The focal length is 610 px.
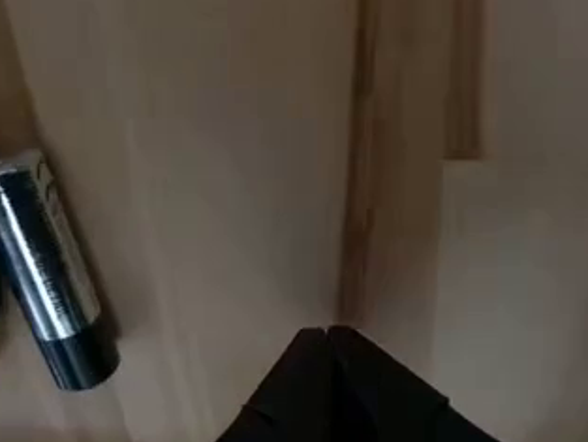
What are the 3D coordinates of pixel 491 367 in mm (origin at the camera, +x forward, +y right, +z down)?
(110, 35, 26)

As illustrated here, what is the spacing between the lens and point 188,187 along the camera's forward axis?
103 millimetres

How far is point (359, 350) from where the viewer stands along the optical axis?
0.093 meters

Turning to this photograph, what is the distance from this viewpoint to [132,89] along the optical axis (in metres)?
0.095

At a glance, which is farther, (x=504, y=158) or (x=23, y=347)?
(x=23, y=347)

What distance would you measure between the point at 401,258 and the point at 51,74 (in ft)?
0.210

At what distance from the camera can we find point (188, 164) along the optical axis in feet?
0.329

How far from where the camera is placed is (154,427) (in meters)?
0.138

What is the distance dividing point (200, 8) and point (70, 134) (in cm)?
3.2

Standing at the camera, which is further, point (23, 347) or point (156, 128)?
point (23, 347)

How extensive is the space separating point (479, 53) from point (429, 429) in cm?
4.9

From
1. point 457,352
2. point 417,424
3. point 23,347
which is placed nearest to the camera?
point 417,424

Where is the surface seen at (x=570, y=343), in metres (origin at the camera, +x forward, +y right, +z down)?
(0.104, 0.047, 0.021)

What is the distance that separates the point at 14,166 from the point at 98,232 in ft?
0.064

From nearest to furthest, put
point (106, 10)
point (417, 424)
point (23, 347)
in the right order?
point (417, 424) < point (106, 10) < point (23, 347)

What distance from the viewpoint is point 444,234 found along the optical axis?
0.321 feet

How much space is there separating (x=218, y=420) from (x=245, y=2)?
8.9cm

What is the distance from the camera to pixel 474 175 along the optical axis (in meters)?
0.092

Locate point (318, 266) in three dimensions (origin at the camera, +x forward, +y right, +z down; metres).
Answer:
(0.106, 0.004, 0.008)

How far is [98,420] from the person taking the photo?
14.2 centimetres

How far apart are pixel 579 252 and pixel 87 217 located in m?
0.083

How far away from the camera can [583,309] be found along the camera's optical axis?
100 mm

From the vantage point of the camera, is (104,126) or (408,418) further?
(104,126)
